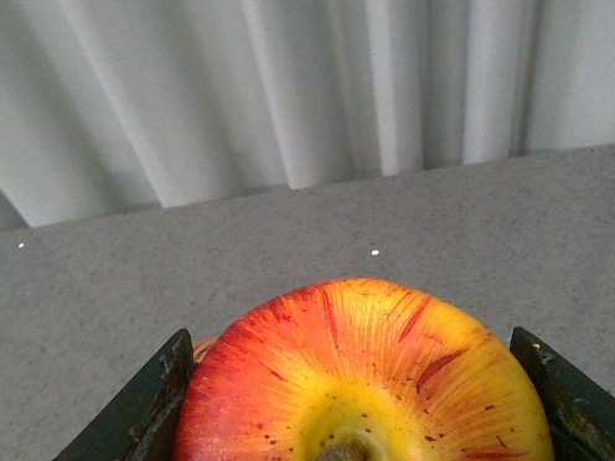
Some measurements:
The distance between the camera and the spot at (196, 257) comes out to 47.3 cm.
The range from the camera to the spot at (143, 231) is 51.5 cm.
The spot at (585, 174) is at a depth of 46.6 cm.
